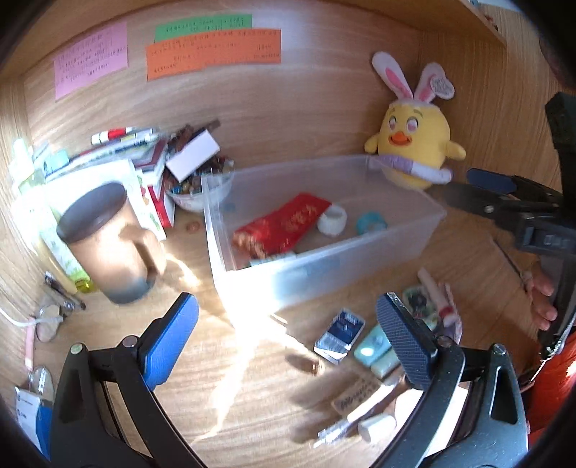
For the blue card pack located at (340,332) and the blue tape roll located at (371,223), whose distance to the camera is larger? The blue tape roll sits farther back.
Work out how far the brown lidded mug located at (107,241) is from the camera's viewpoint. 148 millimeters from the camera.
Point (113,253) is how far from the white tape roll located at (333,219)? approx 249 millimeters
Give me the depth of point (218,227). About 272 millimeters from the camera.
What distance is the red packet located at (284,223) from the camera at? About 268 millimeters from the camera.
